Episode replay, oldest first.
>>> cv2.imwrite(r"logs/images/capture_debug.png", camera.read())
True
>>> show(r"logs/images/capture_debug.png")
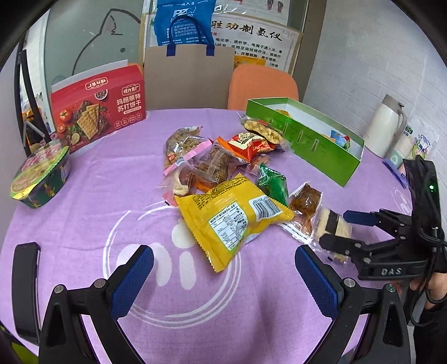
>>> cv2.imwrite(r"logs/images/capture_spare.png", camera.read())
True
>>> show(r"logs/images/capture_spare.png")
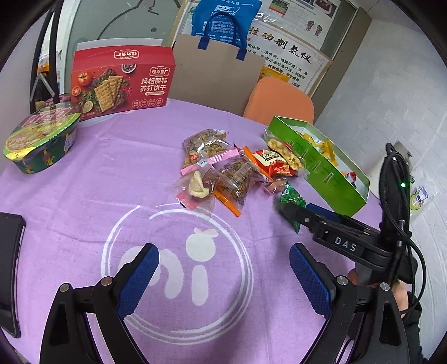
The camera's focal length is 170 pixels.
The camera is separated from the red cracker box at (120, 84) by 23.7 centimetres.
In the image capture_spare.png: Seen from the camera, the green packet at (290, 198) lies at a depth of 23.1 centimetres.
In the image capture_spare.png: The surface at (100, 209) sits 15.0 centimetres from the camera.
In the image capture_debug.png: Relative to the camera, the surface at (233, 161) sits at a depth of 22.4 centimetres.
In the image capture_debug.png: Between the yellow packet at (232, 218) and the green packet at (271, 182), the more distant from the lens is the green packet.
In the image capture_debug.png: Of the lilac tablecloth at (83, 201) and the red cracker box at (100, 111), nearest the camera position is the lilac tablecloth.
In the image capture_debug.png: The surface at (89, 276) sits 12.6 centimetres from the camera.
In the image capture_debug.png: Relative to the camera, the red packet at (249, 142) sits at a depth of 24.4 centimetres.
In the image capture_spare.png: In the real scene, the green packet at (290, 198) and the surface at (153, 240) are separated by 18.5 centimetres, point to point.
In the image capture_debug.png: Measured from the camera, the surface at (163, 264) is 15.5 centimetres away.
